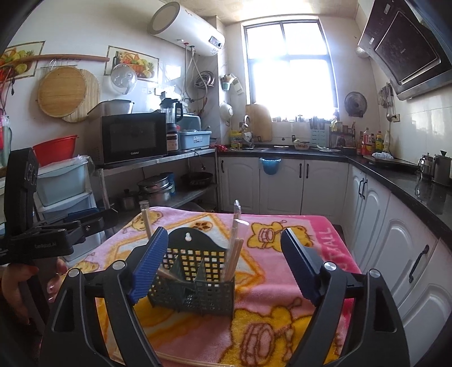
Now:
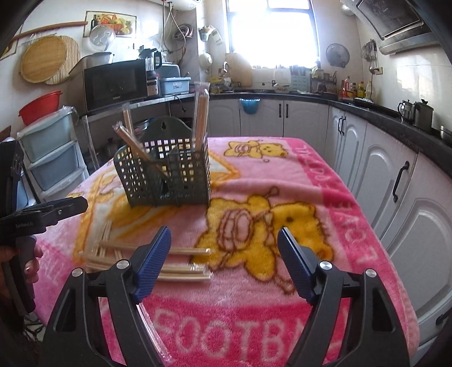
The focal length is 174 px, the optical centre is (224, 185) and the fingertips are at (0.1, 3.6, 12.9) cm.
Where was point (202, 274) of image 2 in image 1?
out of view
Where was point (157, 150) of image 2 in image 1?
[180, 259]
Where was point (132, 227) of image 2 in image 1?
[155, 331]
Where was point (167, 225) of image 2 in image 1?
[191, 336]
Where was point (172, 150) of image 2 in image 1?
[199, 274]
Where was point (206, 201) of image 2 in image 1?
[230, 314]
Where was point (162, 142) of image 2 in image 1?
[186, 253]
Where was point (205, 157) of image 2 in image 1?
[233, 283]
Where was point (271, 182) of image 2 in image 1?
[295, 291]
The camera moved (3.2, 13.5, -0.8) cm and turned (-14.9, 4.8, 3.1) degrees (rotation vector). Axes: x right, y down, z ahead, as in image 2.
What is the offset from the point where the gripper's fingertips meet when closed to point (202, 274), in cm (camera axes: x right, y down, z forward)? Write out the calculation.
Match in image 1: out of view, so can't triangulate
Depth by eye: about 19.2 cm
Right of the camera: about -2.7 cm
Down from the camera: about 10.9 cm
Offset = (right, down, depth) - fingertips = (-2.7, 10.9, 19.2) - (0.1, 3.6, 12.9) = (-2.8, 7.3, 6.3) cm
If I closed now, would that point be between the fingertips? no
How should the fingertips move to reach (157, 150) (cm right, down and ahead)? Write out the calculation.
Match in image 1: (180, 259)
Lens distortion: too large to triangulate
Depth by eye: about 33.2 cm
Right of the camera: about -13.7 cm
Down from the camera: about -7.2 cm
Offset = (right, down, depth) - fingertips = (-13.7, -7.2, 33.2) - (0.1, 3.6, 12.9) = (-13.8, -10.8, 20.3) cm
If I closed now, would that point be between the fingertips? no
